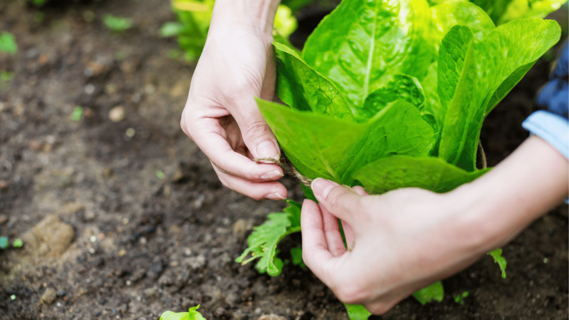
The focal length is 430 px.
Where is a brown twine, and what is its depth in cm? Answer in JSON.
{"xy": [286, 168], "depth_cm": 33.4}
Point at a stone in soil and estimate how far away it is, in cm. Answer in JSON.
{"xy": [50, 236], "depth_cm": 44.1}
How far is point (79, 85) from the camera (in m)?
0.623
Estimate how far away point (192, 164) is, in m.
0.524
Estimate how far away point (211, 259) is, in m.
0.428
